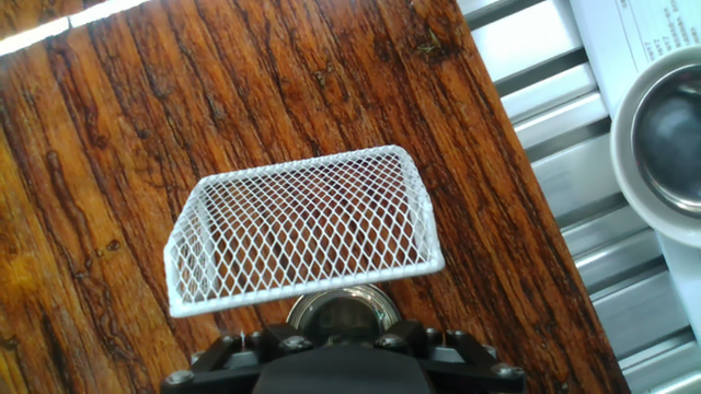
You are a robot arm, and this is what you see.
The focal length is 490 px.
how far apart the plate at (342, 310) and pixel (360, 122)
Give it in inches.
=> 4.1 in.
At what distance from the camera does pixel (548, 151) appear? Give it in inches.
=> 11.0 in.
Between pixel (158, 44) and pixel (72, 113), how far is it? Give it in inches.
=> 2.4 in.
camera to the plate at (342, 310) distance pls
Give it in inches.
=> 9.9 in.
Quick one: depth of pixel (158, 44)? Give it in inches.
=> 11.0 in.
what is distance of pixel (621, 33) to the camera
Give it in inches.
=> 10.9 in.
How far into the scene is pixel (65, 219), counting from the camera? Give it in inches.
=> 10.8 in.
